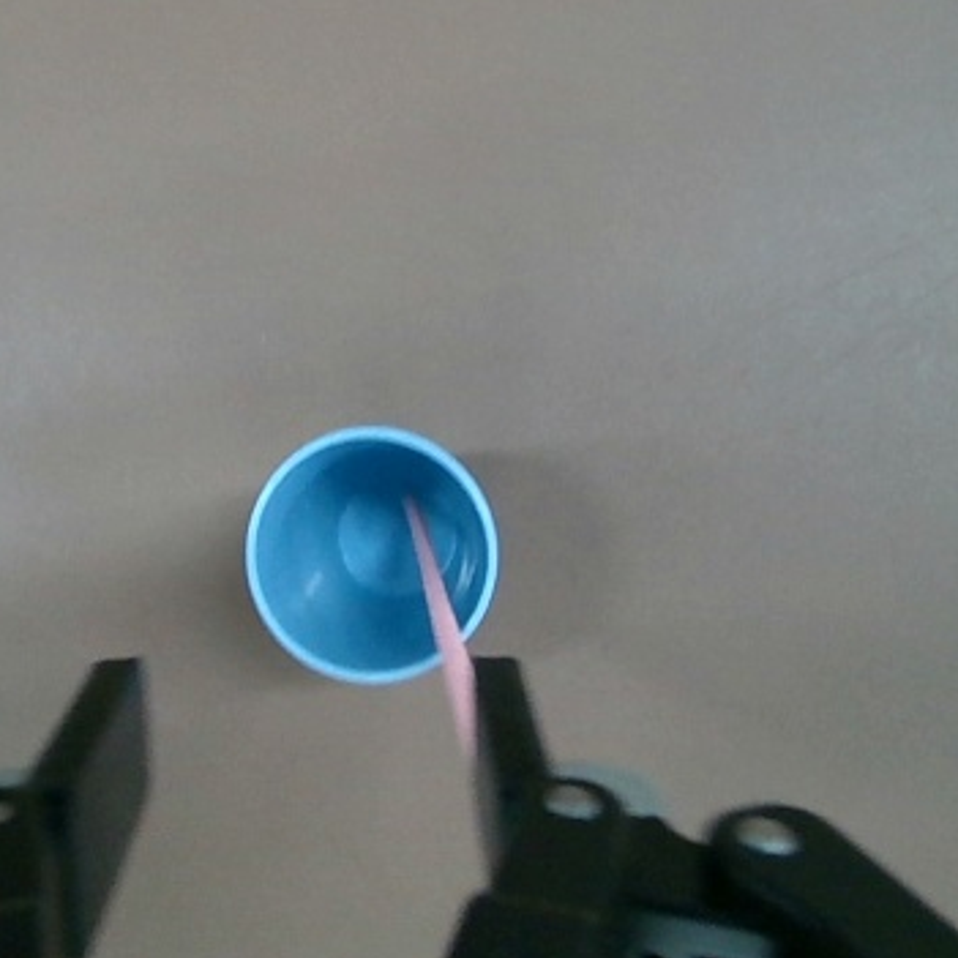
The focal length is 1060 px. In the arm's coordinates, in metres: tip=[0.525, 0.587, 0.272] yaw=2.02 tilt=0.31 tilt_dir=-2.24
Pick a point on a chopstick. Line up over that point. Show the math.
Chopstick: pixel (440, 620)
Going straight down, the gripper lands at: (424, 585)
Gap right in the image ≈ 0.006 m
Gap up in the image ≈ -0.010 m
Image right, in the arm's axes = (cos(yaw), sin(yaw)) = (cos(2.02), sin(2.02)) = (-0.434, 0.901)
Image up, in the arm's axes = (-sin(yaw), cos(yaw)) = (-0.901, -0.434)
Move = gap right · image right + gap up · image up = 0.006 · (-0.434, 0.901) + (-0.010) · (-0.901, -0.434) = (0.006, 0.010) m
Target = tip + move = (0.525, 0.587) + (0.006, 0.010) = (0.531, 0.597) m
Length of the move = √(0.006² + 0.010²) = 0.012 m
Lined up already (within 0.02 m)? 0.012 < 0.02, so yes
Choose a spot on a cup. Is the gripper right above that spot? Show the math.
Cup: pixel (345, 555)
Going straight down, the gripper lands at: (424, 585)
Gap right in the image ≈ -0.036 m
Gap up in the image ≈ 0.008 m
Image right, in the arm's axes = (cos(yaw), sin(yaw)) = (cos(2.02), sin(2.02)) = (-0.434, 0.901)
Image up, in the arm's axes = (-sin(yaw), cos(yaw)) = (-0.901, -0.434)
Move = gap right · image right + gap up · image up = -0.036 · (-0.434, 0.901) + 0.008 · (-0.901, -0.434) = (0.008, -0.036) m
Target = tip + move = (0.525, 0.587) + (0.008, -0.036) = (0.533, 0.551) m
Length of the move = √(0.008² + (-0.036)²) = 0.037 m
Lined up (within 0.02 m)? 0.037 ≥ 0.02, so no
